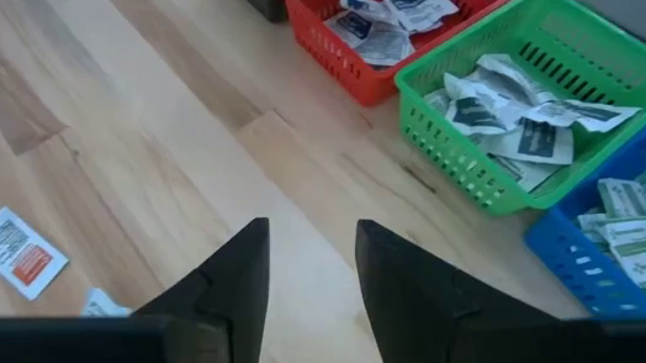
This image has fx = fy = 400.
Could you work out the full three-part move from my fingertips to the green bin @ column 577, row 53?
[A] left 20.8 centimetres / up 3.0 centimetres / forward 20.3 centimetres [B] right 20.8 centimetres / down 3.0 centimetres / forward 20.3 centimetres [C] left 20.8 centimetres / down 3.0 centimetres / forward 20.3 centimetres [D] right 20.8 centimetres / up 3.0 centimetres / forward 20.3 centimetres
D
which way to nudge the arm for the red-printed packet, left or right
[A] left [B] right
A
How far ahead of the fingertips, along the gripper's axis, is the red-printed packet?
[A] 11.8 centimetres [B] 5.8 centimetres
A
